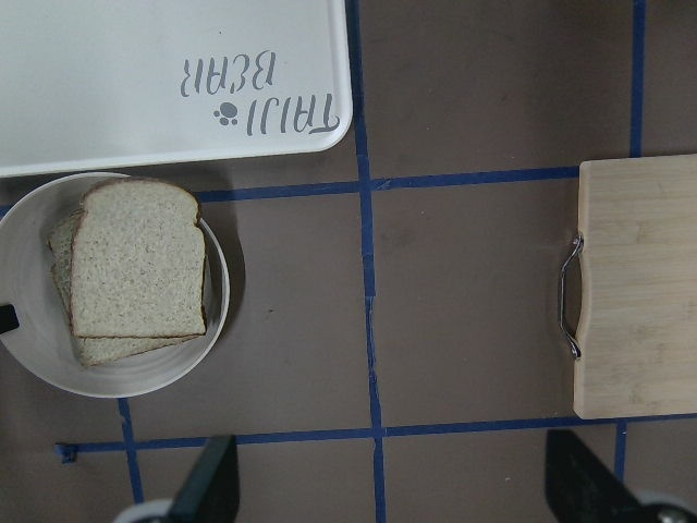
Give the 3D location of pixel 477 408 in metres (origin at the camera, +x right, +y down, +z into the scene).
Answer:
(0.122, 0.141, 0.487)

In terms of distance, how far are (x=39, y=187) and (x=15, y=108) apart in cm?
8.3

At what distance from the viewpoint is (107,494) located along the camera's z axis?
1.667ft

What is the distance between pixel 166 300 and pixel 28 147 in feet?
0.594

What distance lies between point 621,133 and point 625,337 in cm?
18.0

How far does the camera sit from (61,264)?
0.452m

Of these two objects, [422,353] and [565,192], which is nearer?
[565,192]

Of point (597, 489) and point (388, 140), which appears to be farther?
point (388, 140)

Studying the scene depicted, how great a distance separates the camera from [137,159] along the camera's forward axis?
438 millimetres

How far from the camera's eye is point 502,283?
0.463m

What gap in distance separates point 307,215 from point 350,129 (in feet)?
0.275

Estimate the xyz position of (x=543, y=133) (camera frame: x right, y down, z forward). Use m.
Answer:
(0.167, -0.111, 0.437)

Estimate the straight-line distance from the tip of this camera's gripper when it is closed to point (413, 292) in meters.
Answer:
0.310

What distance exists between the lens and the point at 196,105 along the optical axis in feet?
1.421

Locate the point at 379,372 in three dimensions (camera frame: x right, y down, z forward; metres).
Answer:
(0.027, 0.105, 0.481)

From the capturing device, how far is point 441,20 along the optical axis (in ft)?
1.380

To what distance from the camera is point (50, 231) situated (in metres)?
0.448

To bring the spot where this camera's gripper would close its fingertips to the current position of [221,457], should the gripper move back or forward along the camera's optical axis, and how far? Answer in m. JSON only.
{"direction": "back", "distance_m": 0.029}

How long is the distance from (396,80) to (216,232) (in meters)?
0.207

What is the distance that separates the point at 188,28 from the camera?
1.383 ft

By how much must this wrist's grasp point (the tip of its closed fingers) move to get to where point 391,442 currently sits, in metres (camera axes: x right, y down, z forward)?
(0.028, 0.119, 0.335)

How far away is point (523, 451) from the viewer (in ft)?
1.624

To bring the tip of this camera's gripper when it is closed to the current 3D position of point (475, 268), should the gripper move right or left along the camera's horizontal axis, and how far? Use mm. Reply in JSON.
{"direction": "right", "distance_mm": 101}

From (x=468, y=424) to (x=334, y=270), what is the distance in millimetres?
199
